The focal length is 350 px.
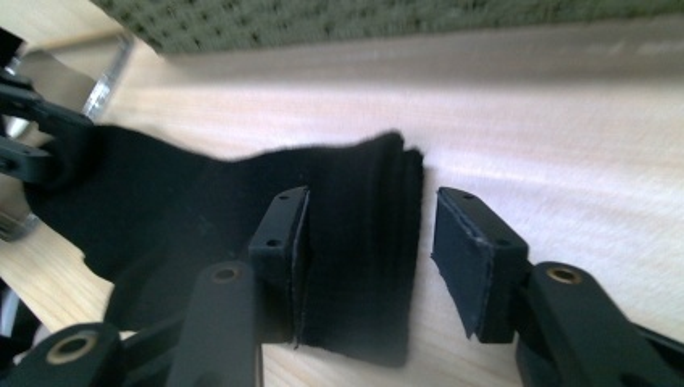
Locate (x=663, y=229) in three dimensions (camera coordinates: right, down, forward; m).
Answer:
(0.087, 0.010, 0.093)

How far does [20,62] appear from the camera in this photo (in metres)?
0.46

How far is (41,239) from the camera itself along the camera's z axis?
25.8cm

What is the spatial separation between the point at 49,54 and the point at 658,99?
0.56 meters

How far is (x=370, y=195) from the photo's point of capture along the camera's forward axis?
0.12 metres

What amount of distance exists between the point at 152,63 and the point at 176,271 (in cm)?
18.7

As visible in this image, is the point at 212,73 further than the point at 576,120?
Yes

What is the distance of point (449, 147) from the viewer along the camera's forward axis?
5.14 inches

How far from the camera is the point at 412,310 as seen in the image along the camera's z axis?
0.12m

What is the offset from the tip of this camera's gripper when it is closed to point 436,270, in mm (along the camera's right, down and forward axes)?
(23, 17, 5)

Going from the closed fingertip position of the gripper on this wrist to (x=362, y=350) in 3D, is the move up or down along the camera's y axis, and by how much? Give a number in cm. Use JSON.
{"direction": "down", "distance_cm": 4.5}

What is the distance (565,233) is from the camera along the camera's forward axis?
4.07 inches

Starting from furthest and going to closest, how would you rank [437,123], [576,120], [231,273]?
[437,123] > [576,120] > [231,273]

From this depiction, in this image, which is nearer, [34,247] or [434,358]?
[434,358]

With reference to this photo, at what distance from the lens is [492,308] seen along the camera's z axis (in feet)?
0.23

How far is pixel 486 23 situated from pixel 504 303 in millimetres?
113

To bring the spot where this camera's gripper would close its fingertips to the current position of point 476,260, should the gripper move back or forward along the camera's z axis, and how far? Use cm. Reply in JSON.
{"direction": "back", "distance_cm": 4.0}

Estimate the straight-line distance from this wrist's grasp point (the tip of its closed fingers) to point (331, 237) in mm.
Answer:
19

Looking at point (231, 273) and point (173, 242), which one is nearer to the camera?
point (231, 273)

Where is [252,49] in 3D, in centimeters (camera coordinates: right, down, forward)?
(-5.4, -8.9, 21.4)

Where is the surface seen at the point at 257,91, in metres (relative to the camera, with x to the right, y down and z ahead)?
(-0.047, -0.058, 0.198)

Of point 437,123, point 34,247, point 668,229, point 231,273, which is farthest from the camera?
point 34,247

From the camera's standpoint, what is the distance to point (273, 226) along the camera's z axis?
0.08m

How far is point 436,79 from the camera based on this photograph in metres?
0.14

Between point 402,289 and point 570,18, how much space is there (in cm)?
11.1

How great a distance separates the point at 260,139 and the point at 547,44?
0.13 meters

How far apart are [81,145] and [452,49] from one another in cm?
24.5
